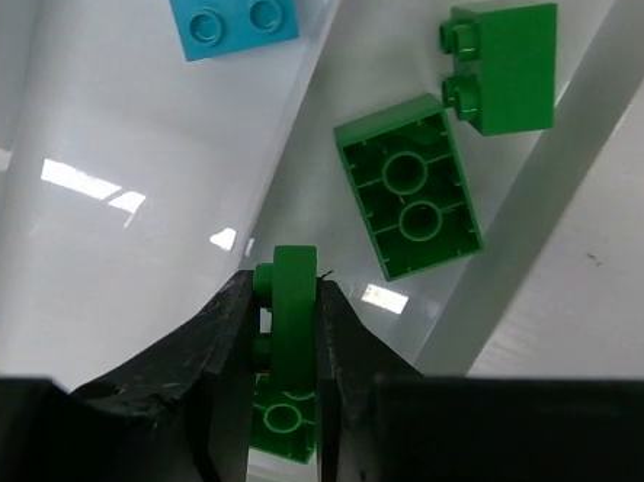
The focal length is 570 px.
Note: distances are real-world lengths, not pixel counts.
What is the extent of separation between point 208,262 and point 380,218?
6.5cm

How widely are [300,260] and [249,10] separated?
0.218 ft

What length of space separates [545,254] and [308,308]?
0.11 metres

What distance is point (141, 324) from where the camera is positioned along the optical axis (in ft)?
0.69

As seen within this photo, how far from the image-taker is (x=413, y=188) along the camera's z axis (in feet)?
0.54

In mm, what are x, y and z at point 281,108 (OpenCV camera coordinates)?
(-13, -42, 178)

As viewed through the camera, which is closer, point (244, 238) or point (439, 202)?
point (439, 202)

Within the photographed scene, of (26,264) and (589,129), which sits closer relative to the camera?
(589,129)

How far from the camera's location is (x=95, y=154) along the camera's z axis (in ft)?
0.60

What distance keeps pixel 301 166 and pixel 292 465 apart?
0.430 feet

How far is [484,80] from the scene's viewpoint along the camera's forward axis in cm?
14.5

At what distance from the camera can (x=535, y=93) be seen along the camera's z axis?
0.15 metres

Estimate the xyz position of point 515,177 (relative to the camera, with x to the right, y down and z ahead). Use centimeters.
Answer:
(6.4, -2.1, 19.1)

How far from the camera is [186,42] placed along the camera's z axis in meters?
0.15

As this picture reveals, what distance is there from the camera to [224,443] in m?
0.08

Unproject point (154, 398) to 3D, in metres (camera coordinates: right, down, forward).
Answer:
(-0.020, 0.019, 0.070)

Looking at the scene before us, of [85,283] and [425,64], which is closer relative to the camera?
[425,64]

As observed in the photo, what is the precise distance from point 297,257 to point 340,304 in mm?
18

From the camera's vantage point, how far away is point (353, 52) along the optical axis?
0.17 meters

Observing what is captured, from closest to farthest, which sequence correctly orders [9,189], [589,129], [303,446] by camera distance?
[589,129], [9,189], [303,446]

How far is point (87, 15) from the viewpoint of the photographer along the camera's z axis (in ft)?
0.54

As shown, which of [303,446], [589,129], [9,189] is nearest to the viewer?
[589,129]

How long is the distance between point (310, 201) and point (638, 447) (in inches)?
6.39
